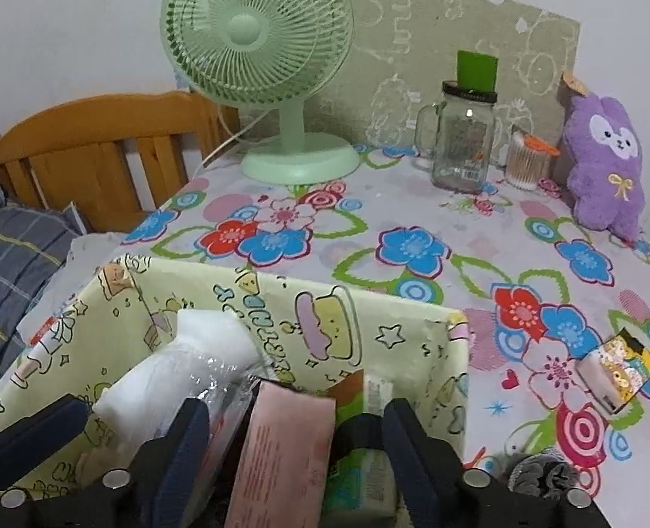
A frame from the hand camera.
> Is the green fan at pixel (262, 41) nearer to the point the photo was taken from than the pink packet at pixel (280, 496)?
no
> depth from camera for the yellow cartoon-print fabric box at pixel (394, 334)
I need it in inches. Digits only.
6.6
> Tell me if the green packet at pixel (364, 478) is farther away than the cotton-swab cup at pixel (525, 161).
no
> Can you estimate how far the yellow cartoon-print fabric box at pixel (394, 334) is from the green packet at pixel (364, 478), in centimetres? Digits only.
6.6
